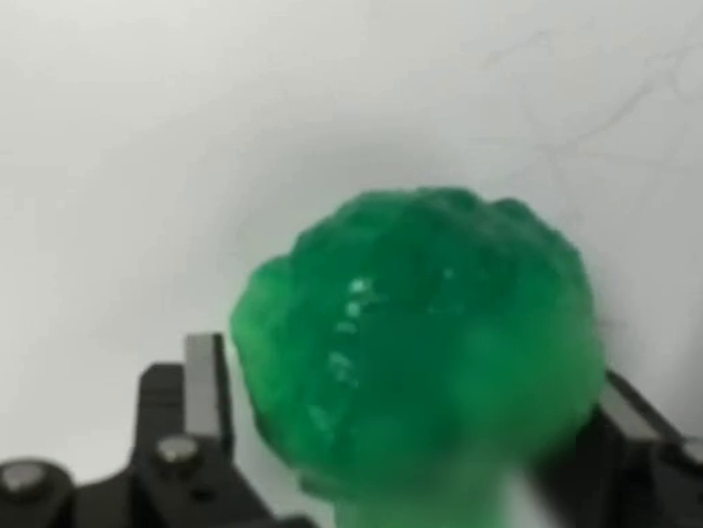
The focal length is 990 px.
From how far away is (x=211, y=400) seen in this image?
0.454ft

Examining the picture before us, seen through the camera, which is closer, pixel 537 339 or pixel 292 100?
pixel 537 339

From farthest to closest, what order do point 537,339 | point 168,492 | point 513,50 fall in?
point 513,50
point 537,339
point 168,492

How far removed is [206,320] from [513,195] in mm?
59

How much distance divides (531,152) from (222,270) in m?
0.058

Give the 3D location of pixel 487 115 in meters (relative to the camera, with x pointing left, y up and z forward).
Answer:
(-0.022, 0.025, 0.175)

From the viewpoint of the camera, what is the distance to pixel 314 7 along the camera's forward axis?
17.4 centimetres

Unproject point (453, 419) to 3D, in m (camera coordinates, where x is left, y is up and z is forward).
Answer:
(-0.013, -0.021, 0.136)

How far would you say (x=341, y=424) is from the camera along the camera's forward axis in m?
0.136

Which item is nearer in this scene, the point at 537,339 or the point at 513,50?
the point at 537,339

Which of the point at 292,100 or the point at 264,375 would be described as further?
the point at 292,100

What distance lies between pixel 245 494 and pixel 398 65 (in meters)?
0.087

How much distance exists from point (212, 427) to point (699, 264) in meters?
0.090

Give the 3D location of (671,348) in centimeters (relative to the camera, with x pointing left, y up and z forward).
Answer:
(-5.3, -1.4, 17.8)

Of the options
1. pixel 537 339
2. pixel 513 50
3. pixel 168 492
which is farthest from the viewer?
pixel 513 50

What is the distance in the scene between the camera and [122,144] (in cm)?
18.0

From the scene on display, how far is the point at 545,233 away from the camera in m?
0.150

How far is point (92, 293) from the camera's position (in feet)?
0.605

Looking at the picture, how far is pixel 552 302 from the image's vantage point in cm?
14.0

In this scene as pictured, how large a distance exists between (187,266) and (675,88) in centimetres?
8.8

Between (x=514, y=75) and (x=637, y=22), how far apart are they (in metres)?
0.020

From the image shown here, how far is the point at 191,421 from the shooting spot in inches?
5.23

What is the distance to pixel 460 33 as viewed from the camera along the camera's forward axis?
173mm
